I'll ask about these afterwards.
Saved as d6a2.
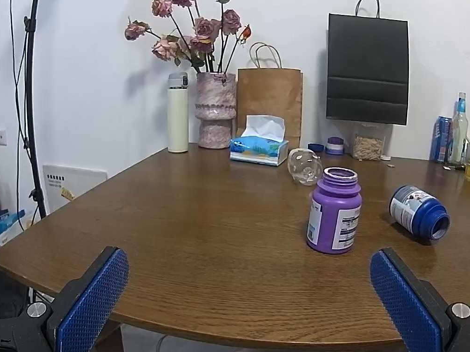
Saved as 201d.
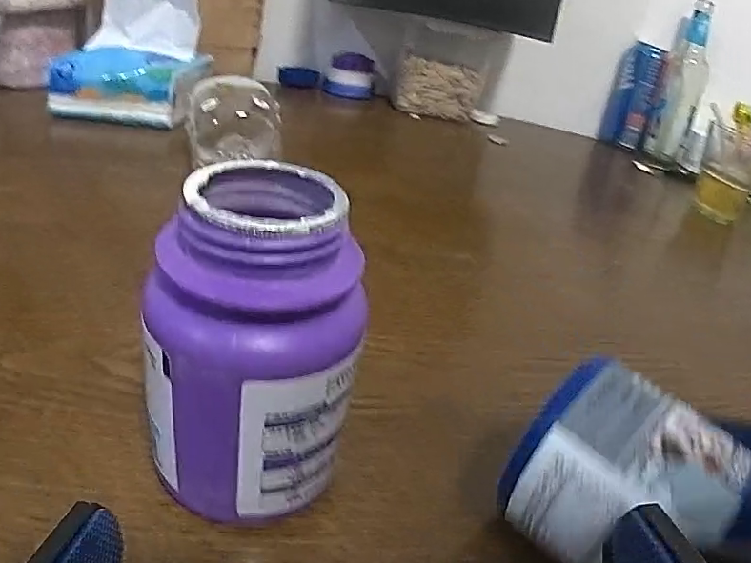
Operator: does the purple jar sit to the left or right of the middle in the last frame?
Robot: Left.
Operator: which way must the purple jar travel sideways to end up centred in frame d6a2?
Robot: Left.
